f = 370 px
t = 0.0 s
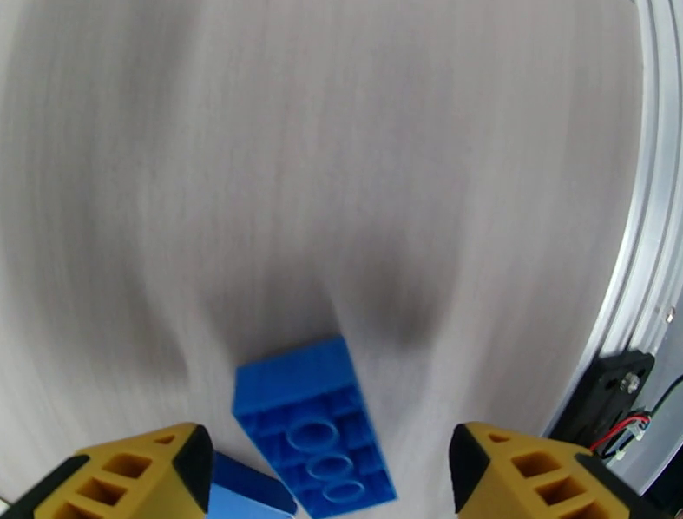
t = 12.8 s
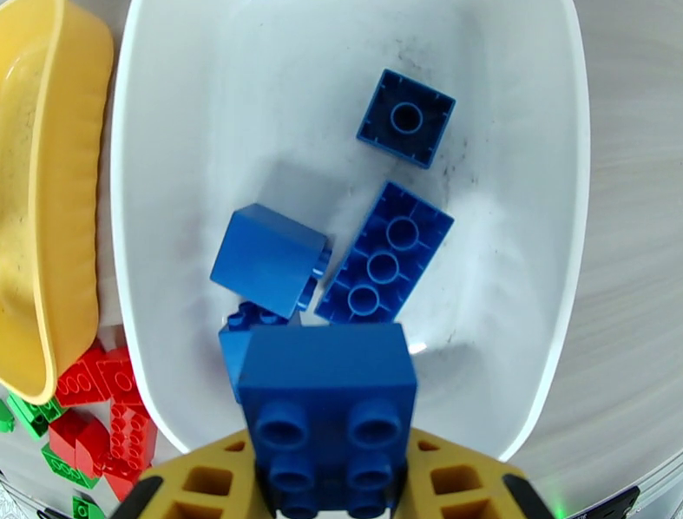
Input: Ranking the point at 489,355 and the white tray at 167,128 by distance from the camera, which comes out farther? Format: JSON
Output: {"value": "point at 489,355"}
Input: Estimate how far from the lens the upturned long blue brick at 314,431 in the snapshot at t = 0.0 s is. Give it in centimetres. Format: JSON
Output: {"value_cm": 8.8}
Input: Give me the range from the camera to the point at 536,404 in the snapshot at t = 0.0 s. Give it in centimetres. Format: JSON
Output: {"value_cm": 13.3}
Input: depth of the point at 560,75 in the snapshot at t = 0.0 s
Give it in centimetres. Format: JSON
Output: {"value_cm": 8.5}
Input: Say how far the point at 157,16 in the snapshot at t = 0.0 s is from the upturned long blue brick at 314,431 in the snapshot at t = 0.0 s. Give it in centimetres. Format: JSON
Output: {"value_cm": 11.4}
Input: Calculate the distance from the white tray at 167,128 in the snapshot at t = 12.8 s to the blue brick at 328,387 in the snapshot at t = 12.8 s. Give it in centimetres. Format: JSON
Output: {"value_cm": 12.2}
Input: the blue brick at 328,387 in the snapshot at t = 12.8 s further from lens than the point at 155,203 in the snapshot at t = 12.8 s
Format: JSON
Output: {"value": false}
